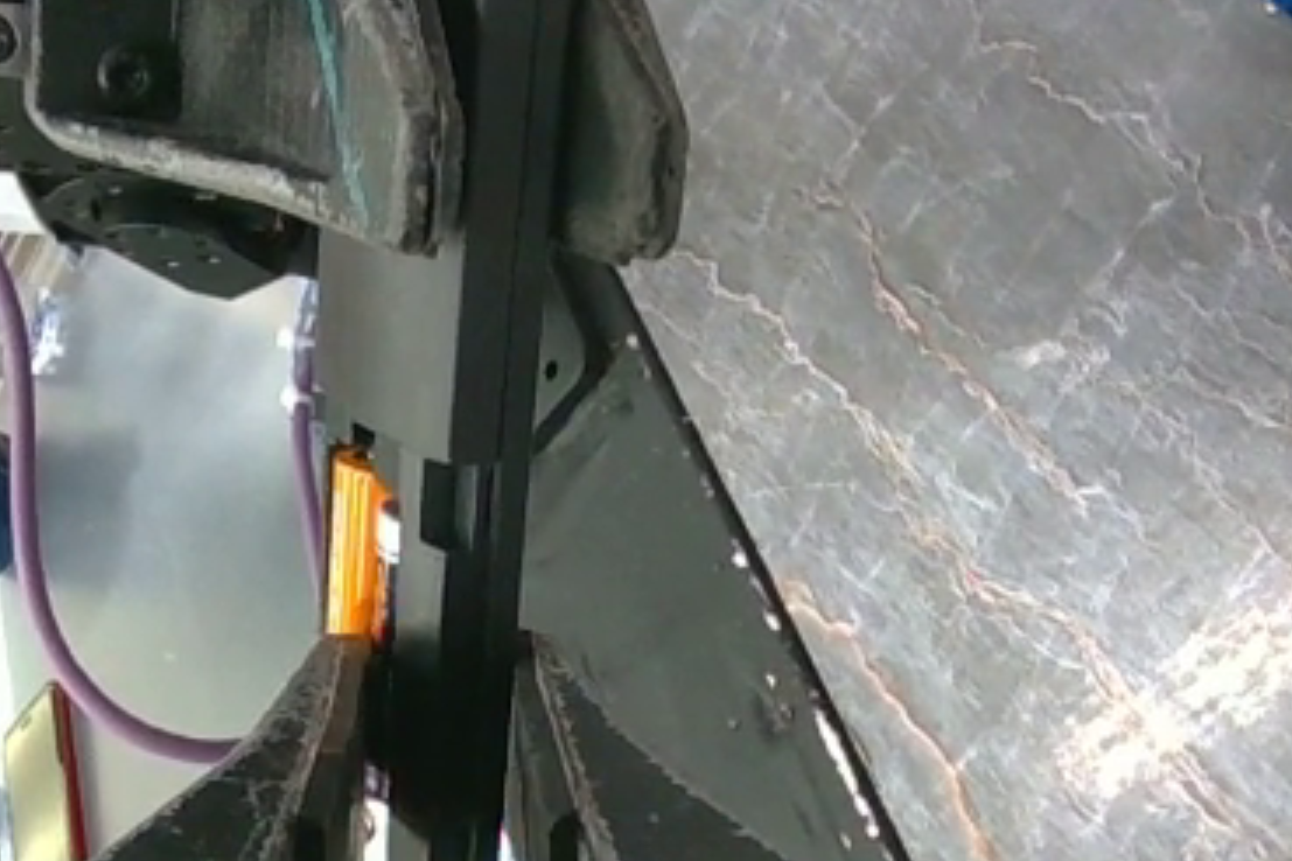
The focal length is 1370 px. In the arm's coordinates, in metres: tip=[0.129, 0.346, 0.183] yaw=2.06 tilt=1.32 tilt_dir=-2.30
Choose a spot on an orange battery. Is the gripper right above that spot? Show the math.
Orange battery: at (358, 551)
Going straight down, the gripper lands at: (435, 656)
Gap right in the picture ≈ 0.004 m
Gap up in the picture ≈ 0.009 m
Picture right, in the arm's axes = (cos(yaw), sin(yaw)) = (cos(2.06), sin(2.06)) = (-0.470, 0.883)
Picture up, in the arm's axes = (-sin(yaw), cos(yaw)) = (-0.883, -0.470)
Move = gap right × picture right + gap up × picture up = 0.004 × (-0.470, 0.883) + 0.009 × (-0.883, -0.470) = (-0.010, -0.001) m
Target = tip + move = (0.129, 0.346) + (-0.010, -0.001) = (0.119, 0.345) m
Length of the move = √((-0.010)² + (-0.001)²) = 0.010 m
Lined up (within 0.02 m)? 0.010 < 0.02, so yes
